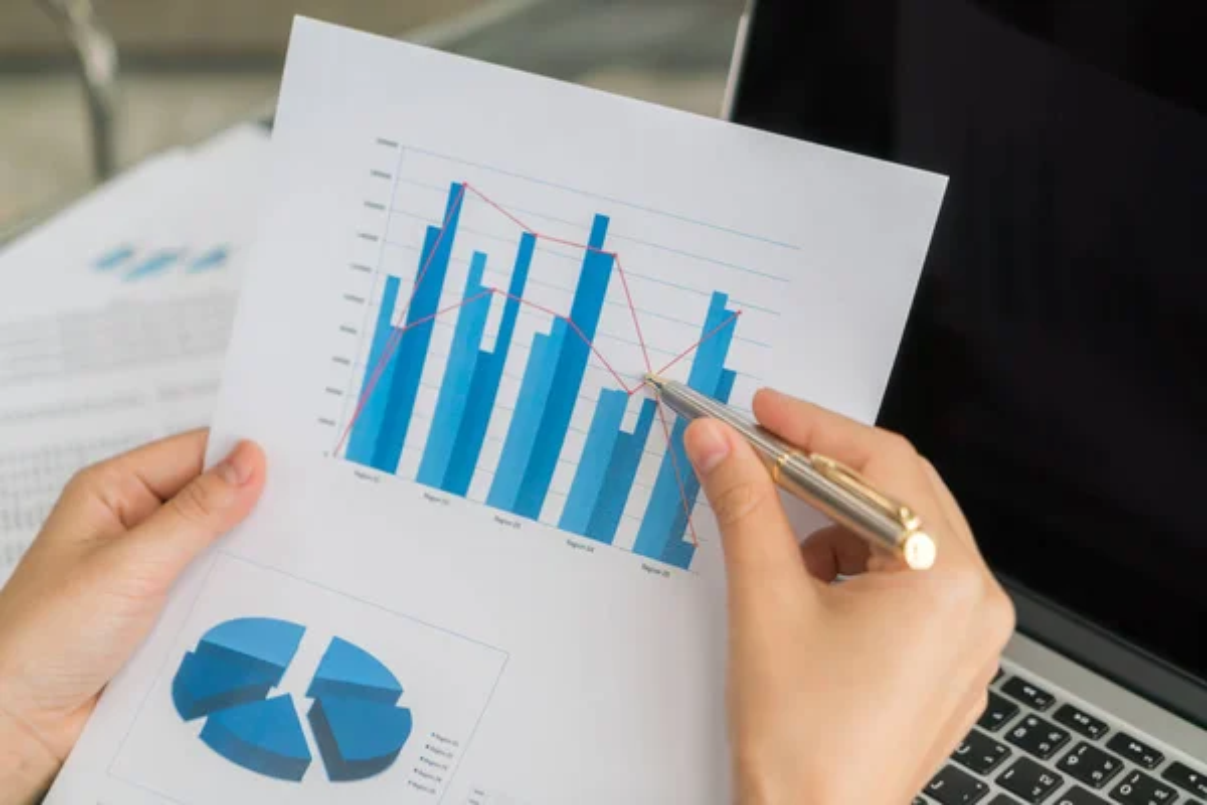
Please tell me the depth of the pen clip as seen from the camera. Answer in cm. 56.3
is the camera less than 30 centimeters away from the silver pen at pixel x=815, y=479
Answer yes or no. no
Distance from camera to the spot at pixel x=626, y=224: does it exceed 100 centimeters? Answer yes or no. no
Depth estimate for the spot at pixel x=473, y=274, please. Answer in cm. 63.9
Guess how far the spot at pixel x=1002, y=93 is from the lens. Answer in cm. 65.8
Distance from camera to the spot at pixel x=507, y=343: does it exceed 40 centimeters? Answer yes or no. yes
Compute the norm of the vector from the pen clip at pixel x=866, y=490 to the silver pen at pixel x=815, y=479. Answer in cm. 1.8
